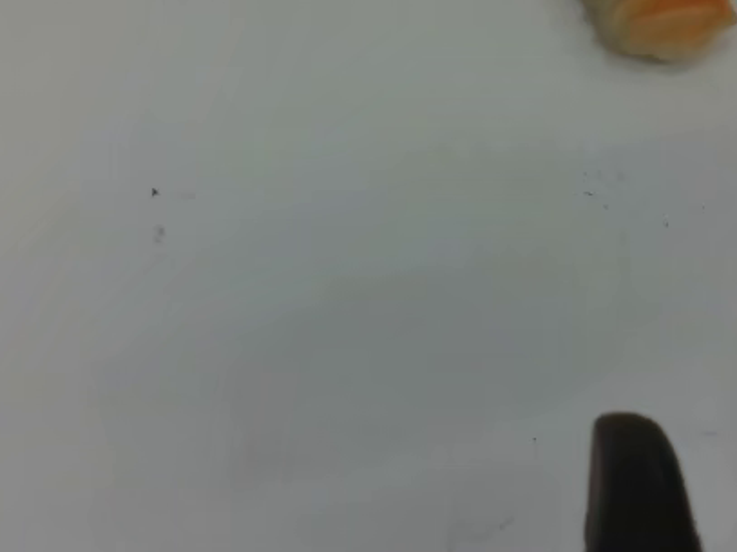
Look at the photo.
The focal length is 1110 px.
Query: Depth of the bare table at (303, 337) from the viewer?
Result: The bare table at (303, 337) is at a depth of 46.2 cm.
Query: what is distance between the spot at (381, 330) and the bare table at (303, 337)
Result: Straight-line distance, the spot at (381, 330) to the bare table at (303, 337): 3.2 cm.
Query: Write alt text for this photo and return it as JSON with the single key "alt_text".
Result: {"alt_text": "A pale, lightly marked surface with a blurry orange and tan object at the top right and a dark rounded shape at the bottom right."}
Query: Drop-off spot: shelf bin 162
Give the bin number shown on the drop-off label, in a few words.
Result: Bin 162
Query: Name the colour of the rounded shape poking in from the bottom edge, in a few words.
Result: Very dark, almost black
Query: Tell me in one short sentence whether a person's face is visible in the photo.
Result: No, there is no face in view.
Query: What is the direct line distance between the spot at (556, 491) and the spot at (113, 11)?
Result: distance from the spot at (556, 491) to the spot at (113, 11) is roughly 31.6 cm
